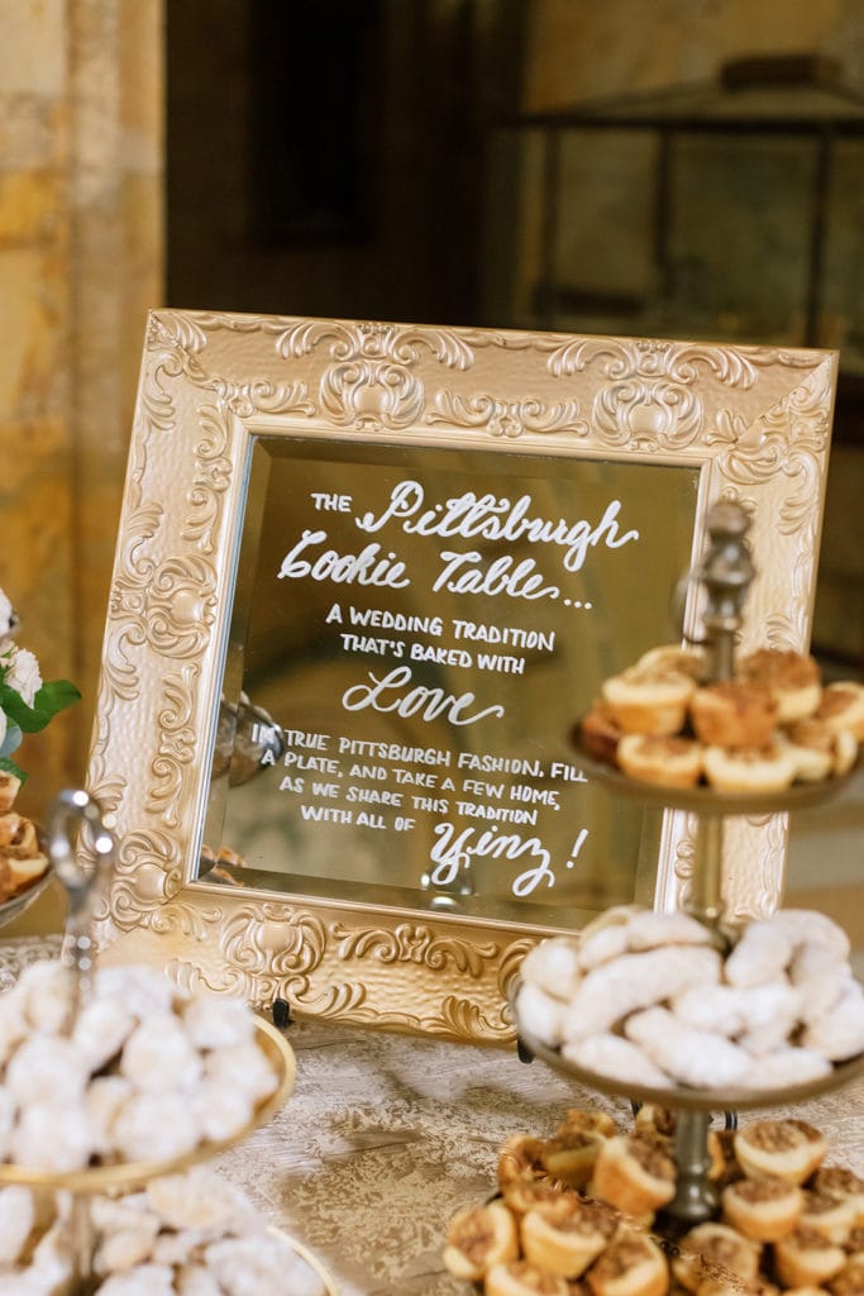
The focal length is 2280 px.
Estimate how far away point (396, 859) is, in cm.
146.6
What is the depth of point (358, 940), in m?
1.451
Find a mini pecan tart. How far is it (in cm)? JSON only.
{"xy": [566, 1235], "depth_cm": 119.8}
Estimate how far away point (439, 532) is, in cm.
147.6
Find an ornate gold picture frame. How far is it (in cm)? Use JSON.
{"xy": [420, 642], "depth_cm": 147.7}
